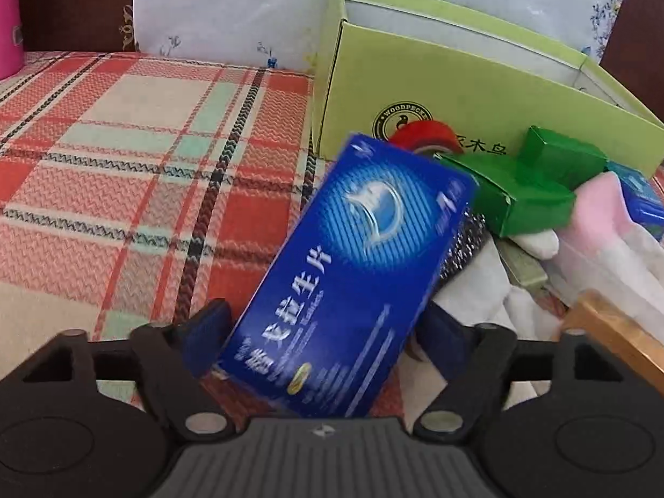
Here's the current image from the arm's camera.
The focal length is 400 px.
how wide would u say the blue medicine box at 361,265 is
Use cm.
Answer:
That'd be about 5.5 centimeters.
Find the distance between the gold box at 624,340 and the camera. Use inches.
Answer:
The gold box at 624,340 sits about 4.8 inches away.
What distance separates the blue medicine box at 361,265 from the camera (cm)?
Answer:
About 13.9 centimeters from the camera.
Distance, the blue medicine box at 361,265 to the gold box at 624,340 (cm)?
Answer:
The distance is about 11.7 centimeters.
